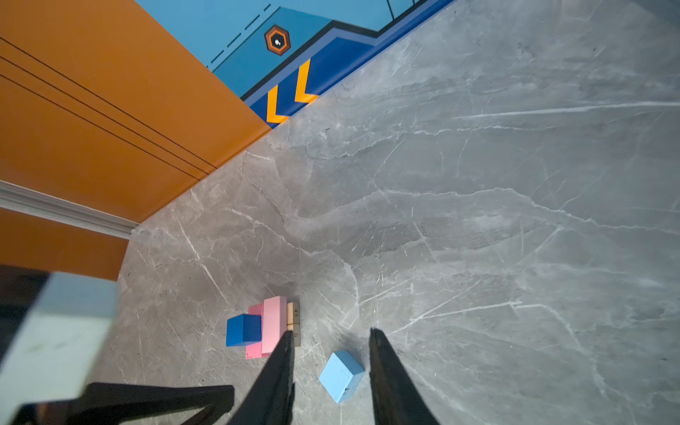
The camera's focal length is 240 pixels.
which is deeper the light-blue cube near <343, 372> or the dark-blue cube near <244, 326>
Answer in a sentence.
Of the light-blue cube near <343, 372> and the dark-blue cube near <244, 326>, the more distant from the viewpoint is the dark-blue cube.
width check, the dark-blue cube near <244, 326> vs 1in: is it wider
yes
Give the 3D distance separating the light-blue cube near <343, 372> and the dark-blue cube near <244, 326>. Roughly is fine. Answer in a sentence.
The estimated distance from the dark-blue cube near <244, 326> to the light-blue cube near <343, 372> is 13cm.
